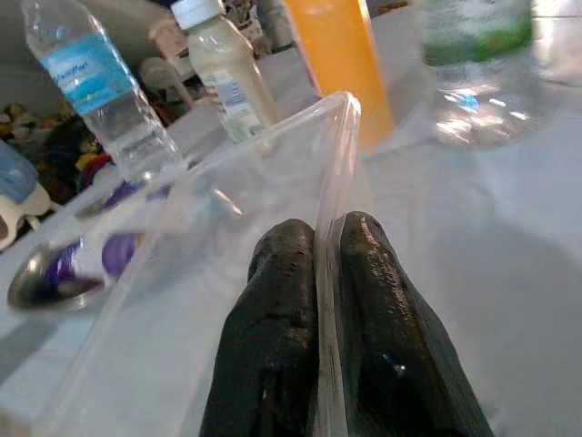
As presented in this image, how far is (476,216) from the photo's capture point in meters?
0.176

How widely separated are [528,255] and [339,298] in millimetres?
113

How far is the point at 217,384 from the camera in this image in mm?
56

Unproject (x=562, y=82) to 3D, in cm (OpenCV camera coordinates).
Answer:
(17.2, -8.3, 23.2)

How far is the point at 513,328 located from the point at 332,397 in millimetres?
91

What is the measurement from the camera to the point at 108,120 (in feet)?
1.130

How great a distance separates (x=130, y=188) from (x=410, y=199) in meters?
0.268

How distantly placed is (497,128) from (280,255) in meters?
0.186

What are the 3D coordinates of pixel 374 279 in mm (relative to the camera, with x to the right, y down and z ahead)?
(15, 12, 68)

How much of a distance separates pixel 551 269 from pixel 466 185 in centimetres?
7.0

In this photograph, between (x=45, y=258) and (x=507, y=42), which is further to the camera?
(x=45, y=258)

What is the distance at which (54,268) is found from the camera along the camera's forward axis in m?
0.262

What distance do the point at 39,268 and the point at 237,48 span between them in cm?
22.2

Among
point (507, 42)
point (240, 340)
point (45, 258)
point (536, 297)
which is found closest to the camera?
point (240, 340)

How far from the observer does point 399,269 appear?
2.84 inches

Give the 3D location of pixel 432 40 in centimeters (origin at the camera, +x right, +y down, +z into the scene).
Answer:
(7.8, -9.5, 20.2)

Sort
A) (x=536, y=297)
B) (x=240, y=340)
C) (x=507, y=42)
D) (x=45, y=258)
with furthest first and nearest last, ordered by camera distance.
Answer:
(x=45, y=258), (x=507, y=42), (x=536, y=297), (x=240, y=340)

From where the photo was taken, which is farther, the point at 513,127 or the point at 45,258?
the point at 45,258

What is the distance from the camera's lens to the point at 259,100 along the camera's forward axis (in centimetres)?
31.1

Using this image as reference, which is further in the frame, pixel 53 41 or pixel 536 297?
pixel 53 41

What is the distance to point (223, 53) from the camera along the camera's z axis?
0.938 feet

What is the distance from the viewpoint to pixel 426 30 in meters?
0.202

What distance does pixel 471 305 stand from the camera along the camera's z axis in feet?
0.455
